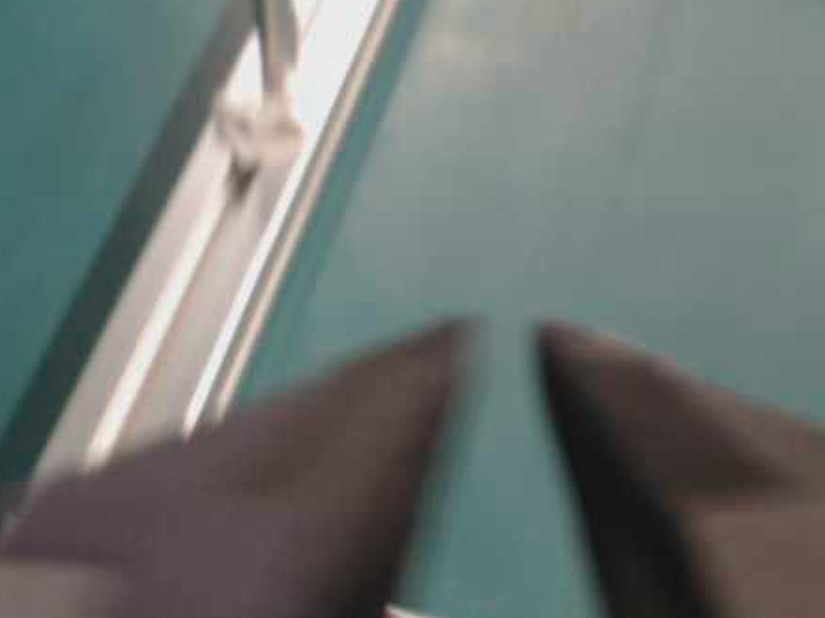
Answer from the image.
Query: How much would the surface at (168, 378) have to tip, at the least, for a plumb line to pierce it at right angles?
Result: ~15 degrees
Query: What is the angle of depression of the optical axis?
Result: ~59 degrees
